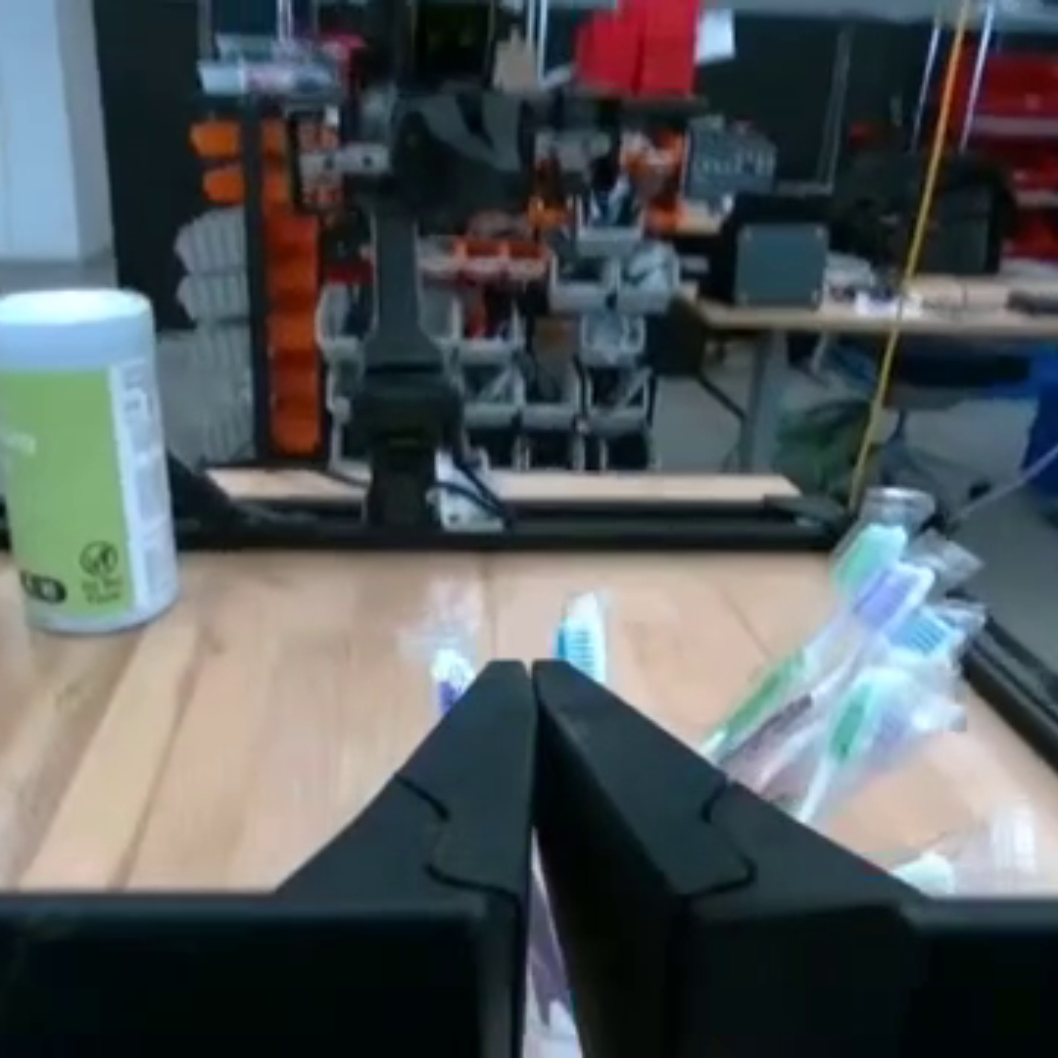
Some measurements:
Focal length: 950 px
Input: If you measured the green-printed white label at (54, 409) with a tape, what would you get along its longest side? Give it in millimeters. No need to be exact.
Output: 160
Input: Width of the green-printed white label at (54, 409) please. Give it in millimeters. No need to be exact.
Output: 76
